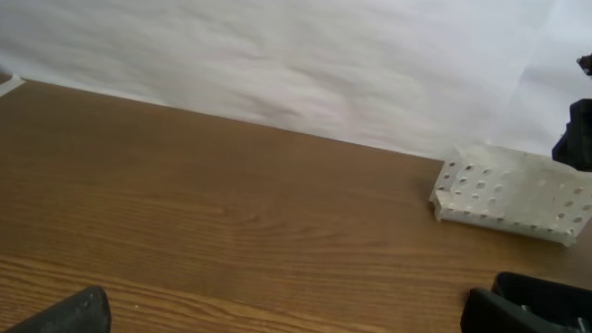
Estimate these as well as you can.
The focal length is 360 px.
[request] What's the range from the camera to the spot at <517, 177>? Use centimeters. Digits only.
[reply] 45.2
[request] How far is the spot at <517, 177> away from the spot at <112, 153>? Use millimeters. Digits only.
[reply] 521
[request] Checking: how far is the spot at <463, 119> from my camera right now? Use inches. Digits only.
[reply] 24.0
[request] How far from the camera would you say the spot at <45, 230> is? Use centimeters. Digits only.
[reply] 33.8
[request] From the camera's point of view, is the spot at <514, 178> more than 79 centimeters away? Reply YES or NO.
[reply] NO
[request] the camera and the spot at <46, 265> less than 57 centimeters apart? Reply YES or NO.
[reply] YES
